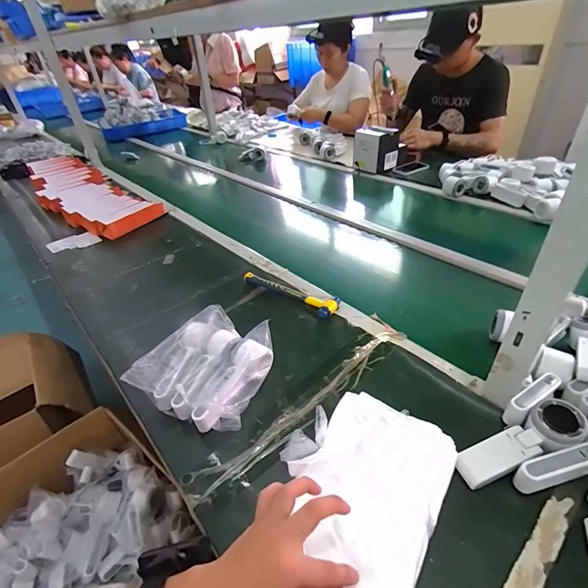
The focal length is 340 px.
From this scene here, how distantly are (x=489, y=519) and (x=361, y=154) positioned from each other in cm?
124.1

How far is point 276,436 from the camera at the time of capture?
19.89 inches

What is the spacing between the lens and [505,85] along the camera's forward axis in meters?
1.312

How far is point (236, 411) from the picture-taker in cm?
50.4

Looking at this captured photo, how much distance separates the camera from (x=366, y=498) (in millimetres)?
385

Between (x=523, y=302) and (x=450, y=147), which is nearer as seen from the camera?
(x=523, y=302)

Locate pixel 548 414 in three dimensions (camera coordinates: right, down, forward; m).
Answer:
(0.332, 0.157, 0.445)

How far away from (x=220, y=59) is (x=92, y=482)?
254.7 centimetres

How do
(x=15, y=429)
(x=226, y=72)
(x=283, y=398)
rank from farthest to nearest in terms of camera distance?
(x=226, y=72), (x=15, y=429), (x=283, y=398)

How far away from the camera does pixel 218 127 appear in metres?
1.993

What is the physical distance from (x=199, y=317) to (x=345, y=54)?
5.589 ft

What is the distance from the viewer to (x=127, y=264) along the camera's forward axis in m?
0.959

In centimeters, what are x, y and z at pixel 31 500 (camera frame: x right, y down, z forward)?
(-62.6, 49.4, 81.4)

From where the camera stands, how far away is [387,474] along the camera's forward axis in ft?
1.335

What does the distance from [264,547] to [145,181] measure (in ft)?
7.261

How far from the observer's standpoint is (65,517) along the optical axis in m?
0.793

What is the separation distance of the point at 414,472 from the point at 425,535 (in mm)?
64

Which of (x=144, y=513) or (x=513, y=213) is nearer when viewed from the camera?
(x=144, y=513)

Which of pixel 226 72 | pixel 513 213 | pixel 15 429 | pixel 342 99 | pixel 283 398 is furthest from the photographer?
pixel 226 72

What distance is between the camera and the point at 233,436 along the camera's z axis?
515 millimetres

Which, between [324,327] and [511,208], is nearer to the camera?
[324,327]

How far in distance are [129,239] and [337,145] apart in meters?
1.005

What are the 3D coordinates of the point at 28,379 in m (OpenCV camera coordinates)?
(-0.910, 0.293, 1.167)
